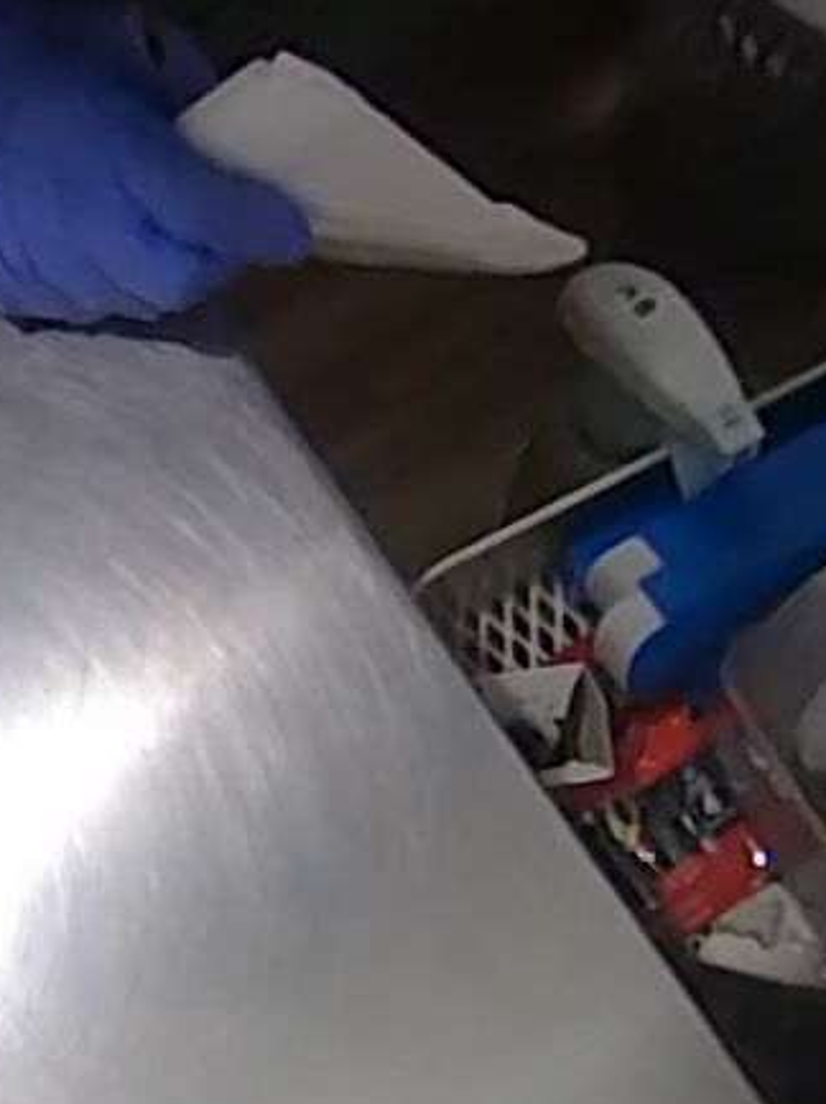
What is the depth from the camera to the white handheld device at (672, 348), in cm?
51.8
